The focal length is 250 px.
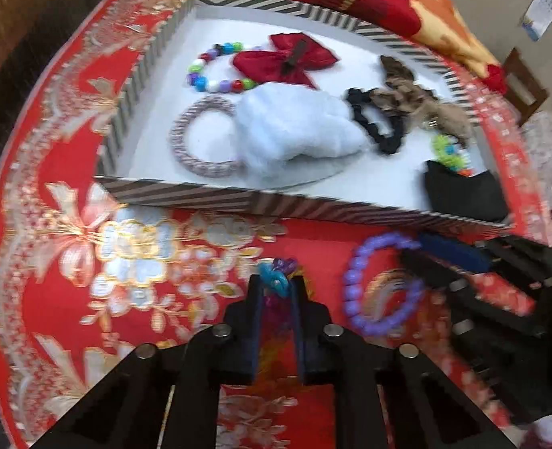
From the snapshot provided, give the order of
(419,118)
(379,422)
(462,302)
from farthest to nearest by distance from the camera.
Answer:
(419,118)
(462,302)
(379,422)

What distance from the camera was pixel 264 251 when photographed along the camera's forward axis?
0.139 metres

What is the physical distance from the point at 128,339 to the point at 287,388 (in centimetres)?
9.4

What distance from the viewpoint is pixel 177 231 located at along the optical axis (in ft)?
0.432

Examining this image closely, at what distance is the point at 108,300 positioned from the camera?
112 millimetres

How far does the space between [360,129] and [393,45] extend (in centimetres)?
19.2

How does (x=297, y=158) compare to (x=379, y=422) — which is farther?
(x=297, y=158)

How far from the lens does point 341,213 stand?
0.133m

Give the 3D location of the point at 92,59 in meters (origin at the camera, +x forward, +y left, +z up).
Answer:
(0.153, 0.182, 0.165)

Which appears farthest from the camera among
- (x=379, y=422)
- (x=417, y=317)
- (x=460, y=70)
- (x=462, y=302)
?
(x=460, y=70)

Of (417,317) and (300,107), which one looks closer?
(300,107)

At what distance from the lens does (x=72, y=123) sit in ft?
0.437

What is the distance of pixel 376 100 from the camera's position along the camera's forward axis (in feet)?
0.581

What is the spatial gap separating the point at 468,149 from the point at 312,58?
20.4 cm

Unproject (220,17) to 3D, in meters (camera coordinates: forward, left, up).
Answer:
(0.190, 0.059, 0.220)

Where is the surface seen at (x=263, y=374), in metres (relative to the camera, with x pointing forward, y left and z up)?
(0.119, 0.007, -0.083)

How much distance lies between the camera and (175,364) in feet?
0.218

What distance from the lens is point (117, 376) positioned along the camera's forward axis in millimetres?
52

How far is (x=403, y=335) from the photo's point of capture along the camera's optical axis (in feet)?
0.468

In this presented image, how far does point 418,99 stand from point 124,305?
0.851 ft

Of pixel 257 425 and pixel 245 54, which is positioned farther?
pixel 245 54

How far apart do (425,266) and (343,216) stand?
63 mm

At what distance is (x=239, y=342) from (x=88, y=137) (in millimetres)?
171
